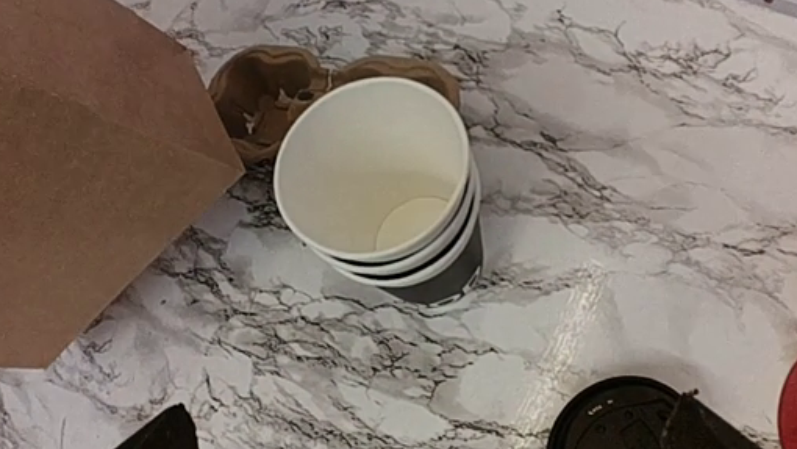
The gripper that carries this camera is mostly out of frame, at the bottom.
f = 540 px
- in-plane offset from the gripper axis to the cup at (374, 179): 2.9 centimetres left / 4.7 centimetres down
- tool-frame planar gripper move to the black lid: 9.2 centimetres right / 14.9 centimetres down
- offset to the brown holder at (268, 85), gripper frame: 13.3 centimetres left / 4.0 centimetres down / 36.7 centimetres forward
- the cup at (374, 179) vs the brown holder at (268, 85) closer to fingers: The cup
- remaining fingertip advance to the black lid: 9.7 centimetres
